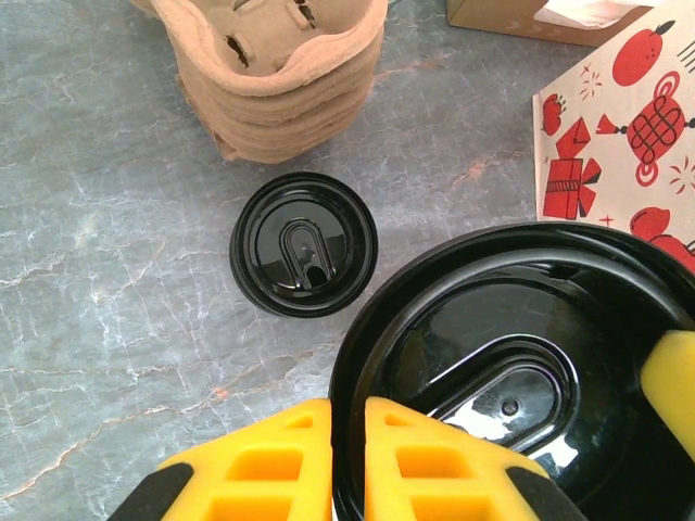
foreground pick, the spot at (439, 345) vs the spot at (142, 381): The spot at (439, 345)
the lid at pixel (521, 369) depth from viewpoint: 112 mm
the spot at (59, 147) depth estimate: 293 mm
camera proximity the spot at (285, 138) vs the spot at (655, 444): The spot at (655, 444)
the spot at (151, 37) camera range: 316 mm
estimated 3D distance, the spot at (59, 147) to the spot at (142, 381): 172 mm
